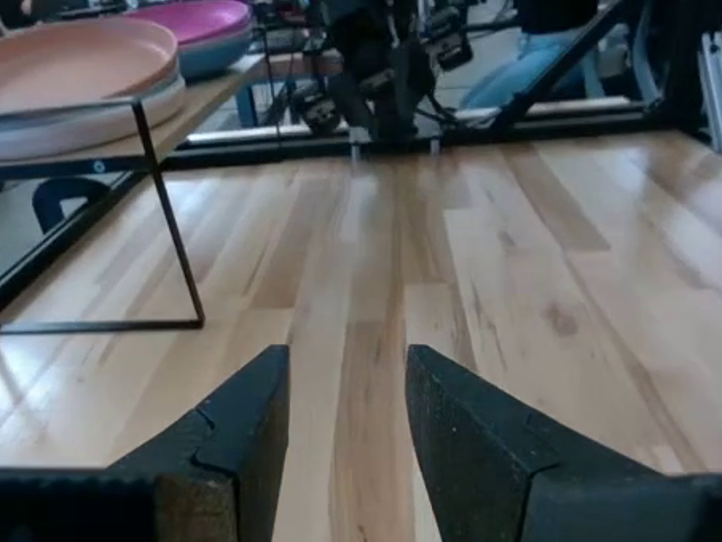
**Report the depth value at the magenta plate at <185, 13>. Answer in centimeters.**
It's about 60.0 centimeters away.

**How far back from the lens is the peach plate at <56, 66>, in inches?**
The depth is 16.2 inches.

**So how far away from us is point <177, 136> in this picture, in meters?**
Somewhere near 0.374 meters.

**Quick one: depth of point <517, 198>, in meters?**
It's roughly 0.569 meters from the lens.

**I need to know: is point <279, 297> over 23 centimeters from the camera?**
Yes.

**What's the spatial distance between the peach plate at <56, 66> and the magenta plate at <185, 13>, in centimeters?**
Approximately 23.6 centimeters.

